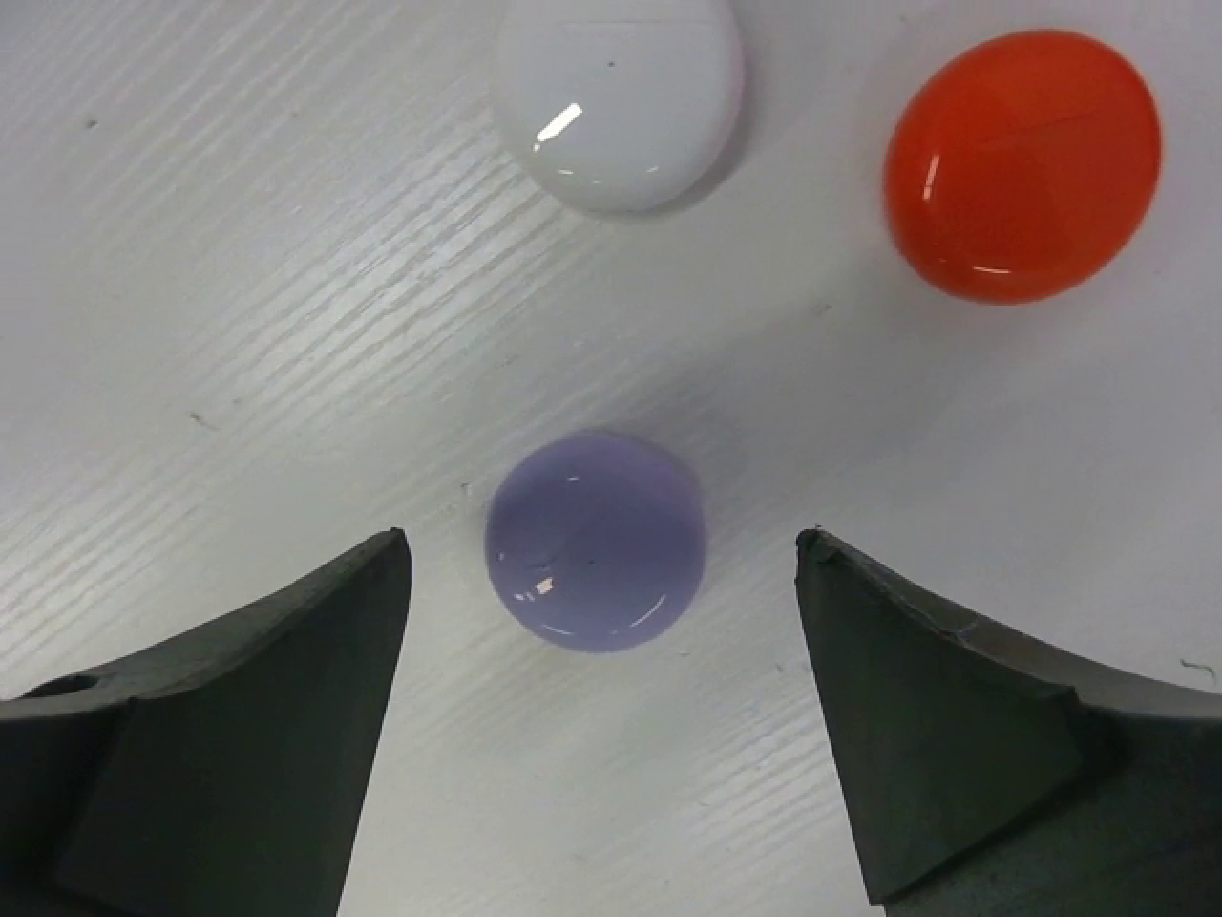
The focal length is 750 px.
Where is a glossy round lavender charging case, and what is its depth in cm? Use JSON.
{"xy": [594, 539], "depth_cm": 15.7}
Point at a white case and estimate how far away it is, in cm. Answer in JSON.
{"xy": [617, 96], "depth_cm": 14.0}
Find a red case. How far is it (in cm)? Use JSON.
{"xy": [1022, 163], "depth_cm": 13.4}
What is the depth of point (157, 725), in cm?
6.6
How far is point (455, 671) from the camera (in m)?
0.187
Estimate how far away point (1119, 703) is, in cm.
6.5
